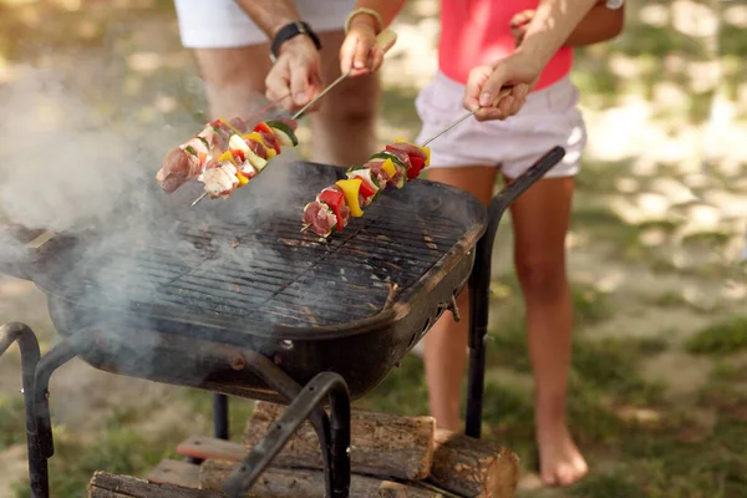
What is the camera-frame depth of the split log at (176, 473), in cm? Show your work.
Edges: (146, 475), (200, 483)
Real size parallel to the image plane ≈ 17.3 cm
Apparent size = √((200 − 146)² + (483 − 475)²) = 55 px
Focal length ≈ 1000 px
Depth = focal length × real size / apparent size = 1000 × 17.3 / 55 = 314.5 cm
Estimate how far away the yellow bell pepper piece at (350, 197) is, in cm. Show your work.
Edges: (352, 178), (352, 217)
Real size parallel to the image plane ≈ 10.0 cm
Apparent size = 217 − 178 = 39 px
Depth = focal length × real size / apparent size = 1000 × 10.0 / 39 = 256.4 cm
